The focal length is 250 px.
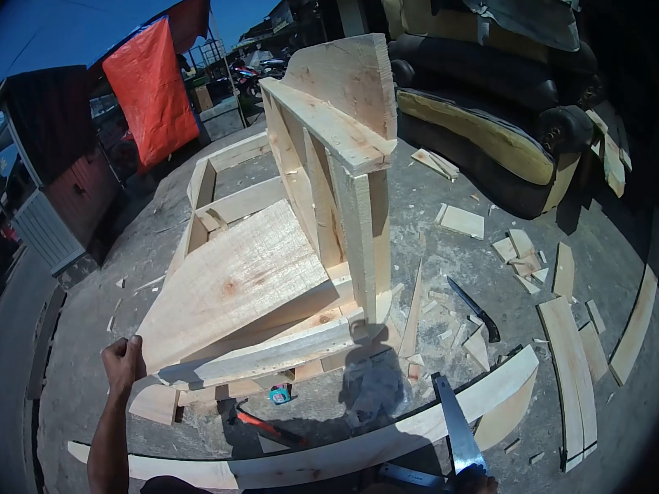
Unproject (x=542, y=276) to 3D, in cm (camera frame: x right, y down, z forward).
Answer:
(82.2, 10.3, 70.6)

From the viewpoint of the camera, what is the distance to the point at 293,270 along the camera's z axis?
0.399m

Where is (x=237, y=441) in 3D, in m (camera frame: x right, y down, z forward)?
(-0.258, 0.582, 0.551)

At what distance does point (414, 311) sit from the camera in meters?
0.761

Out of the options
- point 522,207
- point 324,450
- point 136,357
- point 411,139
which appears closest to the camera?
point 136,357

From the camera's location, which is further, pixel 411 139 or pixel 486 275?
pixel 411 139

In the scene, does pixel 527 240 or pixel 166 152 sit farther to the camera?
pixel 166 152

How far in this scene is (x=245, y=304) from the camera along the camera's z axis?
1.275 feet

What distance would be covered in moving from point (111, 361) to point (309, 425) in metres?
0.540

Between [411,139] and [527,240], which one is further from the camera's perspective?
[411,139]

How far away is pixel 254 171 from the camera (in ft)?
5.418

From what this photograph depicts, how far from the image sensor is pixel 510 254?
2.663 feet

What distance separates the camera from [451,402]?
51.5 centimetres

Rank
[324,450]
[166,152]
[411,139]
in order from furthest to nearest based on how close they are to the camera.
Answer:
[166,152]
[411,139]
[324,450]

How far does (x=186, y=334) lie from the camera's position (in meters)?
0.365

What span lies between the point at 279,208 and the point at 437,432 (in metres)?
0.649

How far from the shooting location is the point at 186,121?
2048 millimetres

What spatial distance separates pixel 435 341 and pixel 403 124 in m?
1.364

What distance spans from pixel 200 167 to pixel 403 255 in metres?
1.495

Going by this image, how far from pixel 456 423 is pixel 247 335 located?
2.020ft

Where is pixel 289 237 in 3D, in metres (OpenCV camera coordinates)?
(-0.063, -0.016, 0.397)

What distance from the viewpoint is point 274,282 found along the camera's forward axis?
0.395 meters

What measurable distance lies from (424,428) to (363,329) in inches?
12.79
